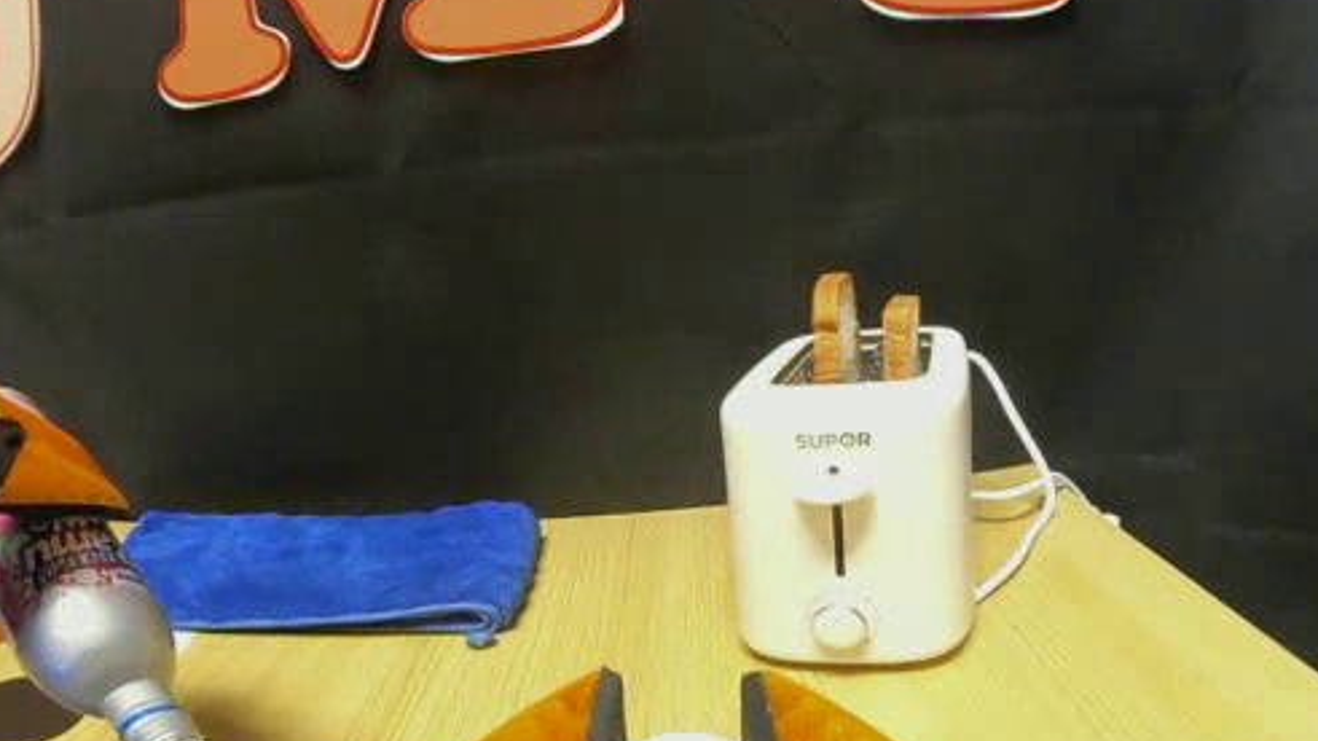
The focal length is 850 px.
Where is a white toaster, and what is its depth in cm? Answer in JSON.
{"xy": [846, 452], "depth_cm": 36.9}
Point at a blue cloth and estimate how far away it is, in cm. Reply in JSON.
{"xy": [430, 567], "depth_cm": 52.8}
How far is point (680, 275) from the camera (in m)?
0.585
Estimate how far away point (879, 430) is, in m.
0.365
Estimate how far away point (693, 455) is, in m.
0.625
